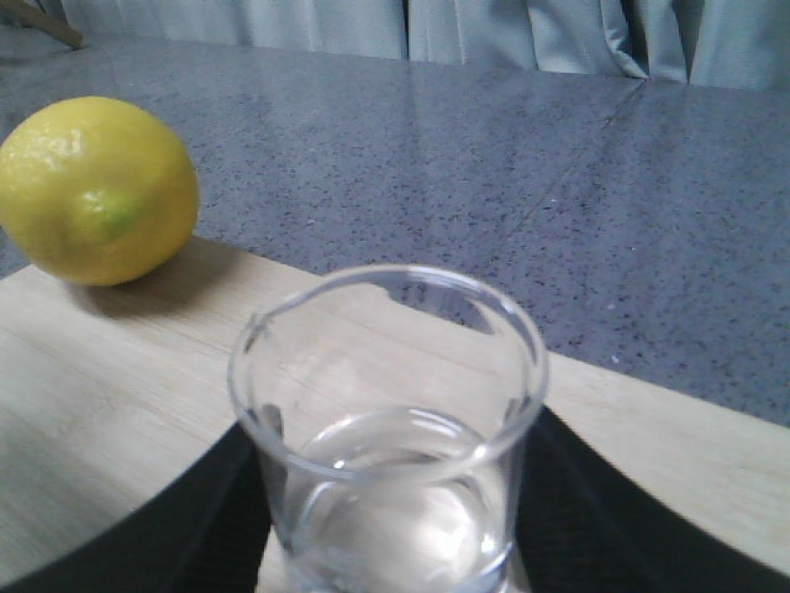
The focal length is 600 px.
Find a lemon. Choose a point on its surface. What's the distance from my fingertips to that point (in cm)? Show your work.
Where the fingertips would meet: pixel (403, 447), depth ~ 11.7 cm
Lemon: pixel (100, 179), depth ~ 18.2 cm
Forward = object depth - fingertip depth = 18.2 - 11.7 = 6.5 cm
Right of the fingertips ~ -9.0 cm
Down from the fingertips ~ -6.3 cm
Straight-line distance = sqrt(forward**2 + right**2 + down**2) = sqrt(6.5**2 + (-9.0)**2 + (-6.3)**2) = 12.8 cm
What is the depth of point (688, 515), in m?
0.132
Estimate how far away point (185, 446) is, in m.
0.159
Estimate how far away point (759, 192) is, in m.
0.289
